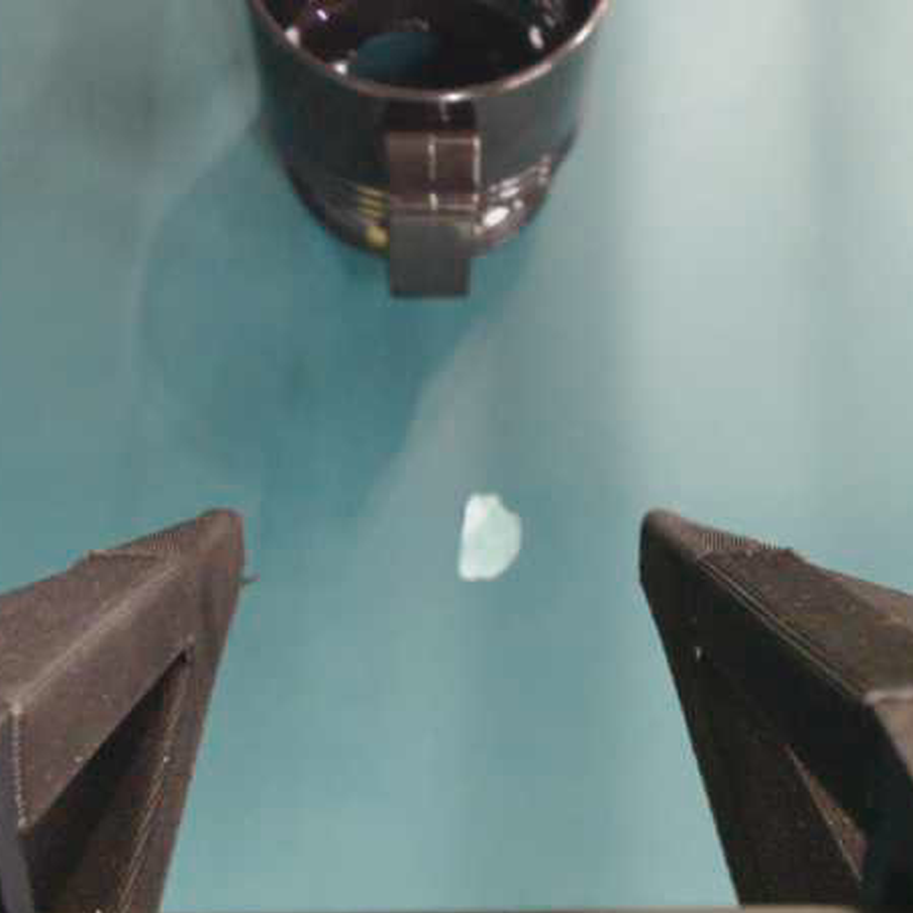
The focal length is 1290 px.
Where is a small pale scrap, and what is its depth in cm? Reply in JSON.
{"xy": [493, 530], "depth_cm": 26.6}
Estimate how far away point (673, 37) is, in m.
0.309
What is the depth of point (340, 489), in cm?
26.7
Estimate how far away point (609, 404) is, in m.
0.276
